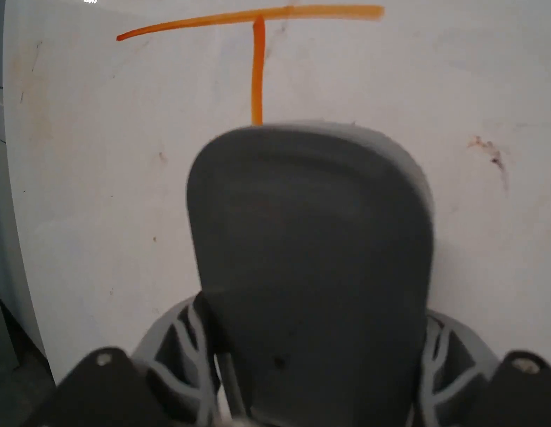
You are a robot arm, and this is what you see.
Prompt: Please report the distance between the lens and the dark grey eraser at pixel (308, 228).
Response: about 72 millimetres

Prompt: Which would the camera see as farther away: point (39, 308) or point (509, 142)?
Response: point (39, 308)

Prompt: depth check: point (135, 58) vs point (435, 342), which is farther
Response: point (135, 58)

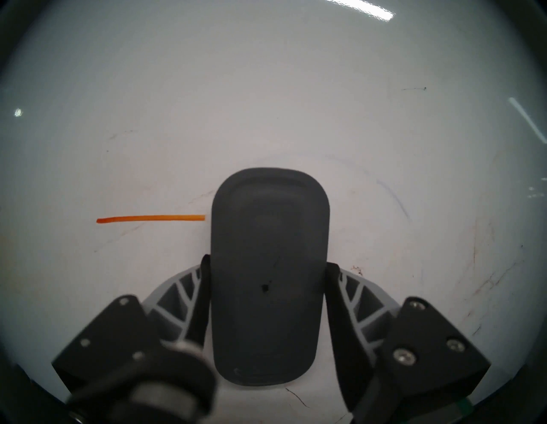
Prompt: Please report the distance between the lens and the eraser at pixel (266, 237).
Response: about 95 millimetres

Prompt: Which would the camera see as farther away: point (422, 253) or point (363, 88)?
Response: point (422, 253)

